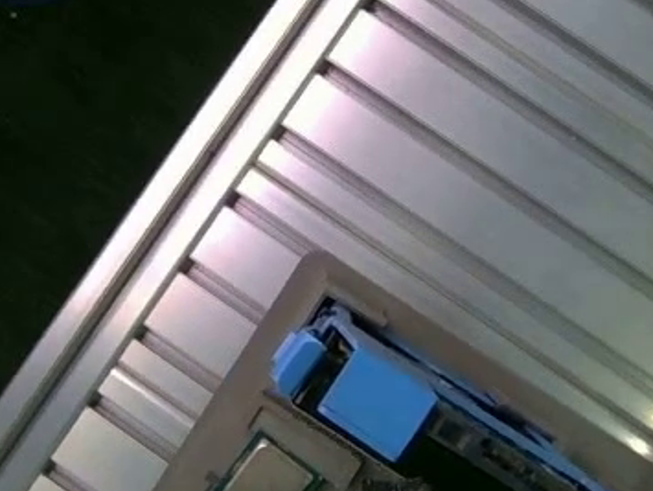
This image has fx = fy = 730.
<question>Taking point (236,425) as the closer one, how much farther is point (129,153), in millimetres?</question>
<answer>801 mm.</answer>
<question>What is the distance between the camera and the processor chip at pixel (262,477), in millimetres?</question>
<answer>339 mm, roughly.</answer>
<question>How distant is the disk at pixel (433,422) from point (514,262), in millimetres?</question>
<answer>That's roughly 169 mm.</answer>
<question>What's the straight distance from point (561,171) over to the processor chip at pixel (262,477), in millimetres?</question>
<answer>That's roughly 204 mm.</answer>
